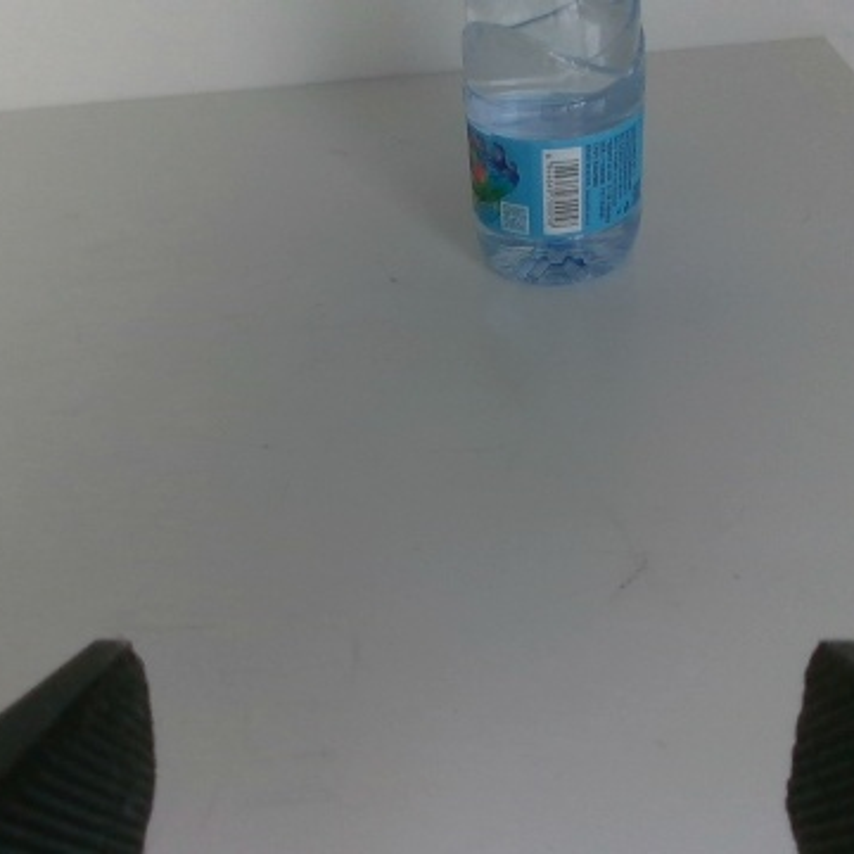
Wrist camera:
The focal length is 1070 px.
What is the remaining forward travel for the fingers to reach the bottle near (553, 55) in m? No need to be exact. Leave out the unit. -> 0.28
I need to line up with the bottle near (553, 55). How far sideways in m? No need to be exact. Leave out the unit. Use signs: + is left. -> -0.04
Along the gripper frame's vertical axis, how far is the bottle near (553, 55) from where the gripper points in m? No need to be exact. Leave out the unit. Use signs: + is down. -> -0.06
